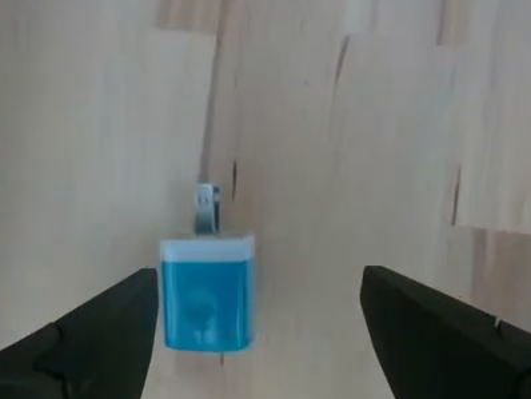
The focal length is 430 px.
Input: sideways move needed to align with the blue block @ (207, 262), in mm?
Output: 16 millimetres to the left
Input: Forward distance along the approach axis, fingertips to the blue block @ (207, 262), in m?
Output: 0.016 metres
